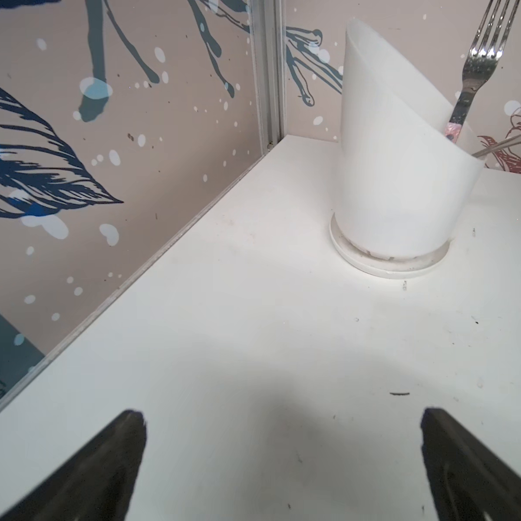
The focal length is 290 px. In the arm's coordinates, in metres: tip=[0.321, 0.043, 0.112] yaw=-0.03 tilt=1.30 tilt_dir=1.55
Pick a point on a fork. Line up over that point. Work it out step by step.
Fork: pixel (476, 67)
Going straight down, the gripper lands at: (289, 496)
Offset right in the picture ≈ 0.162 m
Offset up in the picture ≈ 0.240 m
Picture right, in the arm's axes = (cos(yaw), sin(yaw)) = (cos(-0.03), sin(-0.03)) = (1.000, -0.030)
Picture up, in the arm's axes = (-sin(yaw), cos(yaw)) = (0.030, 1.000)
Move = offset right × picture right + offset up × picture up = 0.162 × (1.000, -0.030) + 0.240 × (0.030, 1.000) = (0.169, 0.235) m
New position = tip + move = (0.321, 0.043) + (0.169, 0.235) = (0.490, 0.278) m
Length of the move = √(0.169² + 0.235²) = 0.289 m
Already lined up (within 0.02 m)? 0.289 ≥ 0.02, so no
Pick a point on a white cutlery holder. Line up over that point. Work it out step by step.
White cutlery holder: pixel (396, 180)
Going straight down, the gripper lands at: (289, 496)
Offset right in the picture ≈ 0.078 m
Offset up in the picture ≈ 0.145 m
Picture right, in the arm's axes = (cos(yaw), sin(yaw)) = (cos(-0.03), sin(-0.03)) = (1.000, -0.030)
Picture up, in the arm's axes = (-sin(yaw), cos(yaw)) = (0.030, 1.000)
Move = offset right × picture right + offset up × picture up = 0.078 × (1.000, -0.030) + 0.145 × (0.030, 1.000) = (0.082, 0.143) m
New position = tip + move = (0.321, 0.043) + (0.082, 0.143) = (0.403, 0.186) m
Length of the move = √(0.082² + 0.143²) = 0.165 m
Already lined up (within 0.02 m)? 0.165 ≥ 0.02, so no
